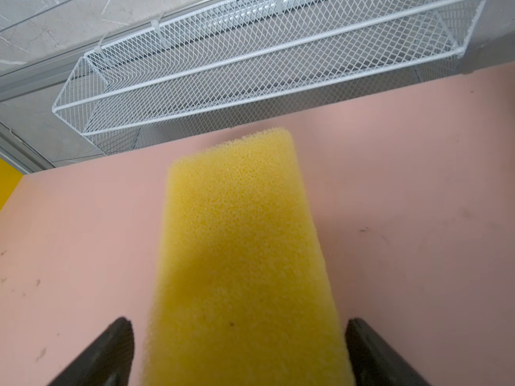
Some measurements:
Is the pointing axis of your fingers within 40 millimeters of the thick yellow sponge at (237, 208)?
Yes

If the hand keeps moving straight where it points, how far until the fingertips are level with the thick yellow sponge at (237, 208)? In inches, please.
1.2 inches

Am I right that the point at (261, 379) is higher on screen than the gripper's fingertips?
No

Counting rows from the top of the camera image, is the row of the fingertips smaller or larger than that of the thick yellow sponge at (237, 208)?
Larger

